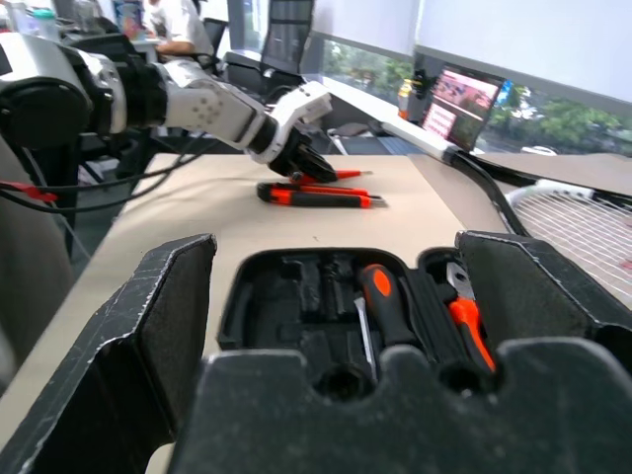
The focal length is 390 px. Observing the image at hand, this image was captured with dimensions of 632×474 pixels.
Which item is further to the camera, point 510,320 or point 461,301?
point 461,301

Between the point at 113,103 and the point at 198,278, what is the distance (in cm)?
29.9

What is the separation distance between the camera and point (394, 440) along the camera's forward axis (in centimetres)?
3.8

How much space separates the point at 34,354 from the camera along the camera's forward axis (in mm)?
267

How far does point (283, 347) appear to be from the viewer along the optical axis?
0.886 ft

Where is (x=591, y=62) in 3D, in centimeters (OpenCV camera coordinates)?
(56.0, -34.0, 77.3)

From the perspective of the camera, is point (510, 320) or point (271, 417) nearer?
point (271, 417)

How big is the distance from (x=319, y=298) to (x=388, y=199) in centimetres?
22.8

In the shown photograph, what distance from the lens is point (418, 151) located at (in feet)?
2.07

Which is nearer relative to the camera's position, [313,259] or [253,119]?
[313,259]

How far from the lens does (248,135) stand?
0.44 meters

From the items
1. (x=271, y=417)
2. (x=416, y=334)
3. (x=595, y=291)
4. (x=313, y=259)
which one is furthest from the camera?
(x=313, y=259)

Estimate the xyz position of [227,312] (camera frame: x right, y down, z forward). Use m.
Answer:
(-0.057, 0.055, 0.269)

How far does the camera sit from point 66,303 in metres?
0.31

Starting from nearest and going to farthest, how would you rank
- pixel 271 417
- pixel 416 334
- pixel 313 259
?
pixel 271 417, pixel 416 334, pixel 313 259

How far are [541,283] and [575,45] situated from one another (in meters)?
0.98

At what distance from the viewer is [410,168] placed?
0.58 m

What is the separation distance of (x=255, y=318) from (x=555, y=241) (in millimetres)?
320

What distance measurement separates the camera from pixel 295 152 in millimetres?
473

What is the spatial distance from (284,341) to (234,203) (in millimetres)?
229

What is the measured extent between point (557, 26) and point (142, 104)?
89.4cm

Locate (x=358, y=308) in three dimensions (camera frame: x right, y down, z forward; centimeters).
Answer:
(3.6, 5.6, 29.0)

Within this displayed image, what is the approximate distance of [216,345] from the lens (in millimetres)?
276
